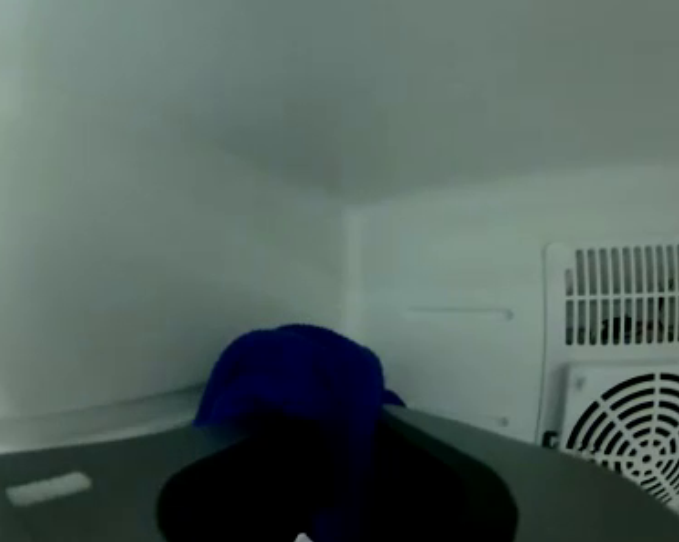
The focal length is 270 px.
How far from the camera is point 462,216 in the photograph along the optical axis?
14.2cm

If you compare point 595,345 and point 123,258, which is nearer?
point 123,258

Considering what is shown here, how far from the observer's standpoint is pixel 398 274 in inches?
6.39

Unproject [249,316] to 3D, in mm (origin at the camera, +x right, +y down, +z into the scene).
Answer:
(-42, 21, 124)

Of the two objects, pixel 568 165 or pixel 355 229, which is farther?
pixel 355 229

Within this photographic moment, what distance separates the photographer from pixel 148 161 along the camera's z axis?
3.37 inches

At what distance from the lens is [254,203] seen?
0.416 feet

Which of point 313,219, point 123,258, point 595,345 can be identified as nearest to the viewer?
point 123,258

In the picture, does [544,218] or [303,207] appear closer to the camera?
[544,218]

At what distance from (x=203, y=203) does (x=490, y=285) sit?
14.2cm

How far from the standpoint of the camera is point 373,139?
0.342 feet

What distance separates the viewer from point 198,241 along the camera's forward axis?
104 millimetres

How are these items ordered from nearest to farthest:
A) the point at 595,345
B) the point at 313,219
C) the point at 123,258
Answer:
the point at 123,258 < the point at 595,345 < the point at 313,219

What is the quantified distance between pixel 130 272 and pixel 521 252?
170 mm

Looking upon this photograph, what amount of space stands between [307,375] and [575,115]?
13.6cm

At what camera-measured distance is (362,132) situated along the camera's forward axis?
0.328 ft

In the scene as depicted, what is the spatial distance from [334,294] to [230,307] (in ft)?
0.247

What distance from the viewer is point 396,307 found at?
0.161 metres

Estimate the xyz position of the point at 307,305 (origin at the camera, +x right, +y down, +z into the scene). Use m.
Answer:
(-0.018, 0.020, 0.156)

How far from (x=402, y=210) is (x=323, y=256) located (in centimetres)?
5.5

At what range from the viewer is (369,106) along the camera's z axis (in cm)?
8.6

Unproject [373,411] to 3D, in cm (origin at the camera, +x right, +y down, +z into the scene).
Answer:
(1.1, 4.7, 8.5)

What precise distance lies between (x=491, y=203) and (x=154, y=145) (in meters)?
0.157
